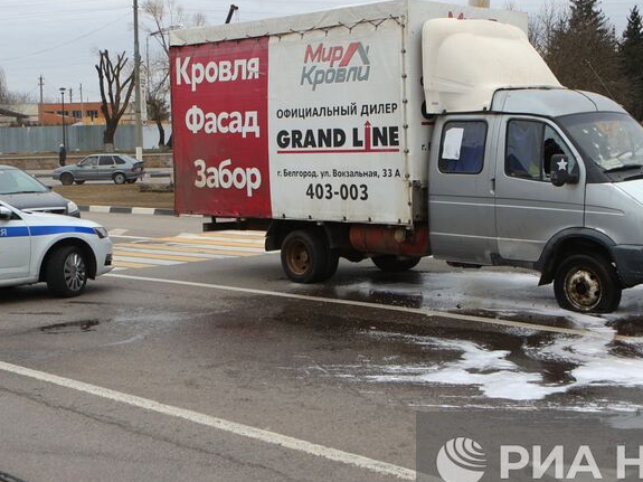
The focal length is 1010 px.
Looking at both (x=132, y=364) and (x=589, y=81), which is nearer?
(x=132, y=364)

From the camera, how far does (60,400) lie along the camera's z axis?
7.07m

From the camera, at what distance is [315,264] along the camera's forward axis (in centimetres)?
1201

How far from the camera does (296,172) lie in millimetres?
11788

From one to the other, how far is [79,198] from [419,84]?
25.1 m

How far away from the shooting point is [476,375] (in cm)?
730

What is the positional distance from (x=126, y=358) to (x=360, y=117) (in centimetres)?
401

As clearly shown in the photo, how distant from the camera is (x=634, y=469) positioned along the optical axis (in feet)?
17.0

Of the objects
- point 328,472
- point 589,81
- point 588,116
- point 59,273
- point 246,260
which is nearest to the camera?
point 328,472

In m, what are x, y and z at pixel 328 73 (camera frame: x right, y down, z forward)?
(0.08, -1.88, 11.29)

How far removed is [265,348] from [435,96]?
350 cm

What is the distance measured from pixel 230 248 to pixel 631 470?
40.2 feet

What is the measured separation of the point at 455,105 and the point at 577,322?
2722 mm

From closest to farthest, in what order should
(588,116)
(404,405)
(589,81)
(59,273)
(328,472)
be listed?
(328,472)
(404,405)
(588,116)
(59,273)
(589,81)

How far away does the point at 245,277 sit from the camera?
13154mm

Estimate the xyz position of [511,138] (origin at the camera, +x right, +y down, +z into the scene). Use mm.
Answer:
(1908, -1031, 9991)

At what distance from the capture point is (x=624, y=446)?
18.2ft

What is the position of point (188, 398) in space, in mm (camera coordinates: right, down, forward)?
(-881, 1054, 6980)

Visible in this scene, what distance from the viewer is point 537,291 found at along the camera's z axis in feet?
36.2

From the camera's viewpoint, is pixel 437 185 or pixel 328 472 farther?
pixel 437 185

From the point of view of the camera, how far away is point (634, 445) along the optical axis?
5.56 meters

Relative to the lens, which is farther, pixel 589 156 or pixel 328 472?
pixel 589 156

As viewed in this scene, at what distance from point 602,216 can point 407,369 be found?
2746mm
